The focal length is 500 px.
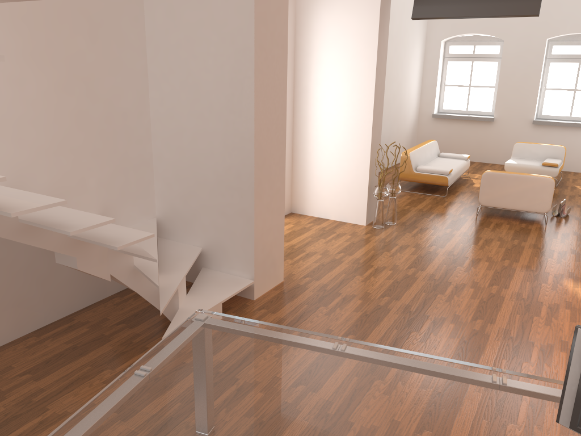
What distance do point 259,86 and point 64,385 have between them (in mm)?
2528

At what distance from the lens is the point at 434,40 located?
1122cm

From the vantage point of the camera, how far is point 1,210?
239 cm

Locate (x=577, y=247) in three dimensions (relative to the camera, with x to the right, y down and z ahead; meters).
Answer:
(3.38, 0.35, 5.92)

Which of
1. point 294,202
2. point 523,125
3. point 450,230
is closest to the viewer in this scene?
point 450,230

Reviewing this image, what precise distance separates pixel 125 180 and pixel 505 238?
14.8 feet

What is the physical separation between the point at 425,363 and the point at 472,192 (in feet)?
22.7

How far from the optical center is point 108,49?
4009 millimetres

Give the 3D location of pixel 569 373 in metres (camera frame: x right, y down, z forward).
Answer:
(0.94, 0.53, 1.70)

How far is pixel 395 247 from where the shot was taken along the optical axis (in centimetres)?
581

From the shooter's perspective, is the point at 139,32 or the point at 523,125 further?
the point at 523,125

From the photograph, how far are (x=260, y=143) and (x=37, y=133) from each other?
5.39 ft

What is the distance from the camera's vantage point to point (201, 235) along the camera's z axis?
4.55 m

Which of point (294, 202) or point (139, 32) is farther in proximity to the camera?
point (294, 202)

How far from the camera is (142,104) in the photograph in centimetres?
440

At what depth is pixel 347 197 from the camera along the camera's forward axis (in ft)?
21.7

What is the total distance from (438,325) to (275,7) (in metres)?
2.85

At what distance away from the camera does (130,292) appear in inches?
178

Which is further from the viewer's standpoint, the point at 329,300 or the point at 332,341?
the point at 329,300

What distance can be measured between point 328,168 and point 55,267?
3742mm

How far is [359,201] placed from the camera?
6.54 meters

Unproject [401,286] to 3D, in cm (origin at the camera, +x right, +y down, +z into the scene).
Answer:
(106, 65, 476)

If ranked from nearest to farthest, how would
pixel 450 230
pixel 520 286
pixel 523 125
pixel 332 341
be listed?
pixel 332 341 < pixel 520 286 < pixel 450 230 < pixel 523 125
